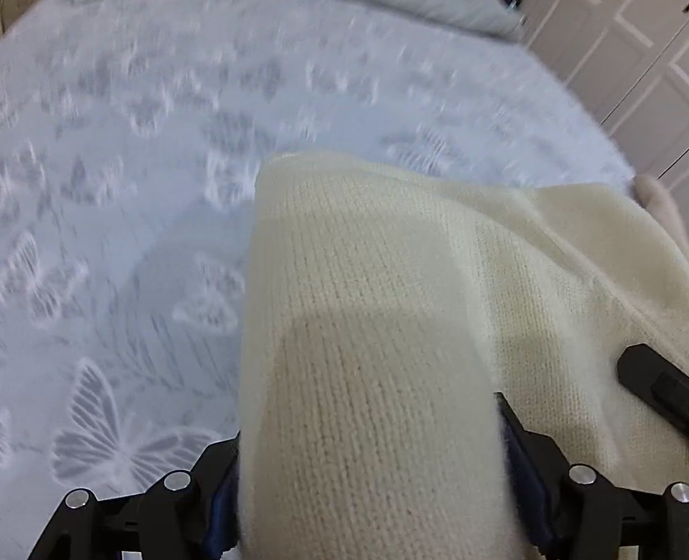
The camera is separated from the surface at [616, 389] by 120mm.
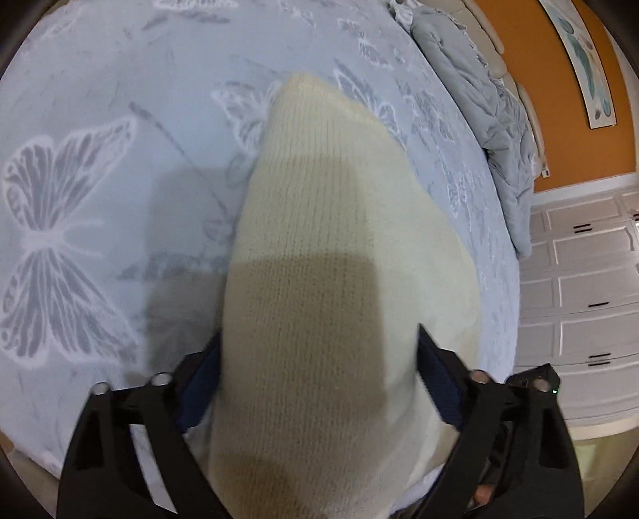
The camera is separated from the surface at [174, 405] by 61mm.
